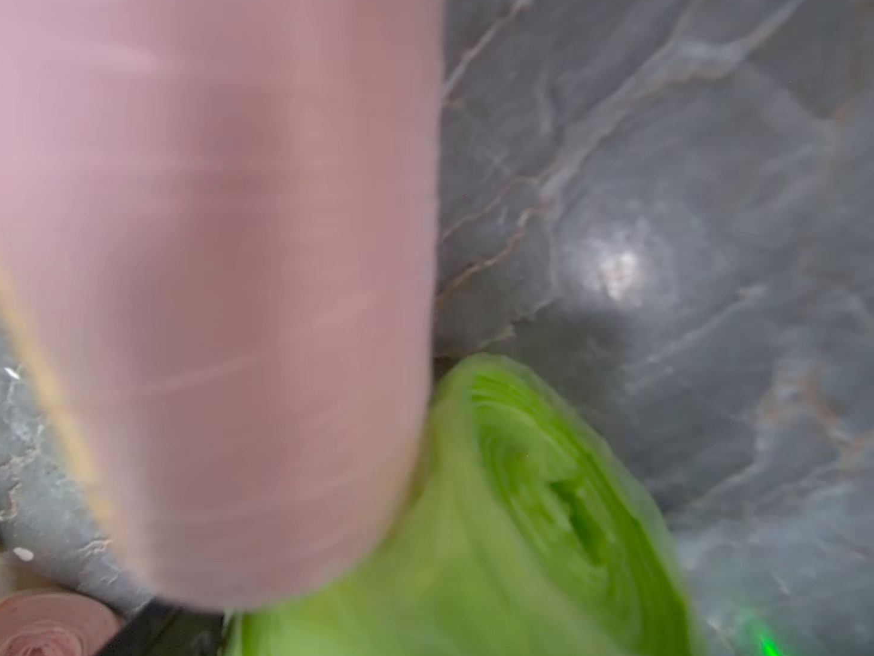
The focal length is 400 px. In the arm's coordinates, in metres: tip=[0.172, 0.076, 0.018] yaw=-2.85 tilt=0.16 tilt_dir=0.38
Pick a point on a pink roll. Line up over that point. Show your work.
Pink roll: pixel (41, 632)
Spot straight below the gripper: (404, 524)
Offset right in the picture ≈ -0.119 m
Offset up in the picture ≈ -0.053 m
Picture right, in the arm's axes = (cos(yaw), sin(yaw)) = (cos(-2.85), sin(-2.85)) = (-0.958, -0.287)
Picture up, in the arm's axes = (-sin(yaw), cos(yaw)) = (0.287, -0.958)
Move = offset right × picture right + offset up × picture up = -0.119 × (-0.958, -0.287) + (-0.053) × (0.287, -0.958) = (0.099, 0.085) m
New position = tip + move = (0.172, 0.076) + (0.099, 0.085) = (0.271, 0.161) m
Distance to move = √(0.099² + 0.085²) = 0.130 m
Already lined up (within 0.02 m)? 0.130 ≥ 0.02, so no
